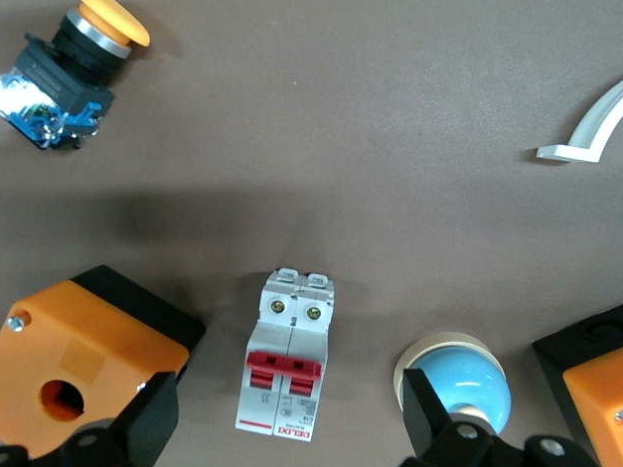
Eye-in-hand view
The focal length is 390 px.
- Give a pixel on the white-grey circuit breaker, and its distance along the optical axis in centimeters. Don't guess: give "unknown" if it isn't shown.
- (287, 355), 16.8 centimeters
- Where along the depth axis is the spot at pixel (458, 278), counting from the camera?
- approximately 22.2 centimeters
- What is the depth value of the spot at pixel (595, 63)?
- approximately 19.7 centimeters
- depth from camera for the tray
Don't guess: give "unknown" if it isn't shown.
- unknown
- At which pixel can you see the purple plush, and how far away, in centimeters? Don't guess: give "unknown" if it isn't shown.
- unknown
